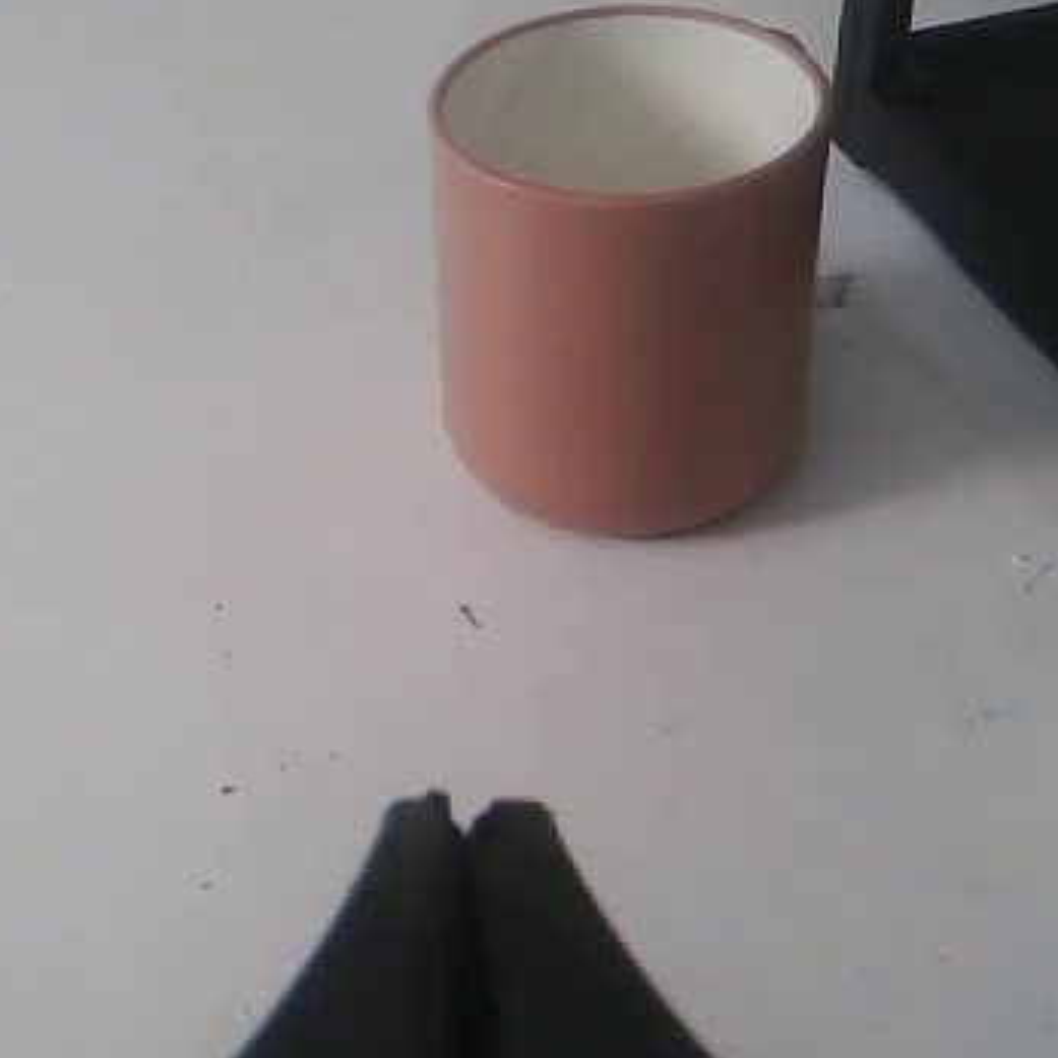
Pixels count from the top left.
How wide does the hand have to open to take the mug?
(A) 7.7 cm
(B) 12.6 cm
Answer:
A
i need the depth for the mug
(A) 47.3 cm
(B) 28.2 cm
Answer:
B
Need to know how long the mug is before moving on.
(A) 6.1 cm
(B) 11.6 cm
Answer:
B
